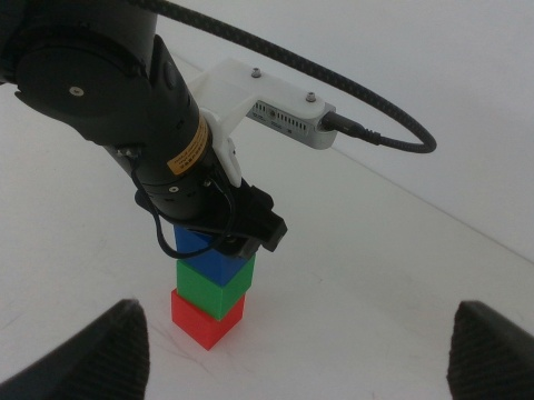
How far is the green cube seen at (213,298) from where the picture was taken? 434 mm
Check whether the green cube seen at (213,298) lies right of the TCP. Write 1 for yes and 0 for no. 0
